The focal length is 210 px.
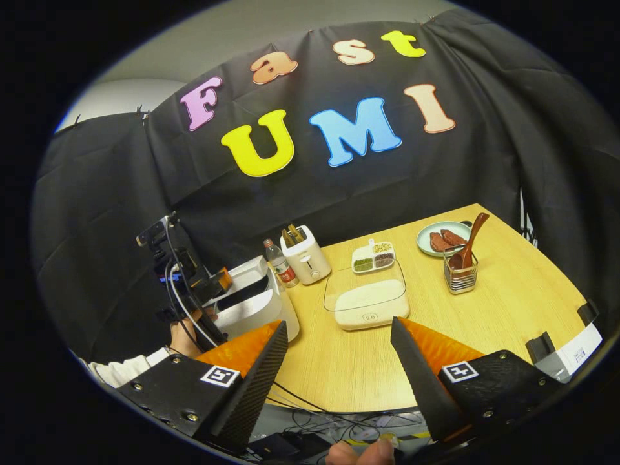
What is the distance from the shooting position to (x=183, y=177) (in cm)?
88.7

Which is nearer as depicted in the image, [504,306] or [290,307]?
[504,306]

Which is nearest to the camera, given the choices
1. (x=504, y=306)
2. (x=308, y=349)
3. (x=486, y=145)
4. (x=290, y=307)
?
(x=504, y=306)

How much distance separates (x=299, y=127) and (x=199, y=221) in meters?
0.712

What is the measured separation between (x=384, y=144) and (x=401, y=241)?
1.593 ft

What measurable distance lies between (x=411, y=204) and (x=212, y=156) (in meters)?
0.972

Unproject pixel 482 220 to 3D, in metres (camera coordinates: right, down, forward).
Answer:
(0.394, -0.035, 0.355)

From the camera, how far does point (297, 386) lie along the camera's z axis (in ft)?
1.160

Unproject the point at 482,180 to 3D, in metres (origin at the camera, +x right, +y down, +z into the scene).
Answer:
(0.809, -0.295, 0.703)

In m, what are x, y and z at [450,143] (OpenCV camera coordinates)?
(0.624, -0.478, 0.705)

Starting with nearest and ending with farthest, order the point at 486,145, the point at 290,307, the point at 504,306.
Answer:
the point at 504,306 → the point at 290,307 → the point at 486,145

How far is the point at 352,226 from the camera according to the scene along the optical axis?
37.76 inches

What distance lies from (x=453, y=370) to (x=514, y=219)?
3.907 ft

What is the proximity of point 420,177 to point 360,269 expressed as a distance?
56.0cm

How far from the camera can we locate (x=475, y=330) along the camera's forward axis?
0.283 meters

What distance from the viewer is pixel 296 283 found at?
75.3 cm

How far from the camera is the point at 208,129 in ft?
2.586

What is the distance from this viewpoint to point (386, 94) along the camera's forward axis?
67.9 cm

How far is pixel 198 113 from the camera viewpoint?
29.62 inches

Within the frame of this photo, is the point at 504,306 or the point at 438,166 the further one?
the point at 438,166

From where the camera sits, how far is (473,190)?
29.77 inches

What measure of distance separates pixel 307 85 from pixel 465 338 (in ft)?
3.683

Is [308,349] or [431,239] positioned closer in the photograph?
[308,349]
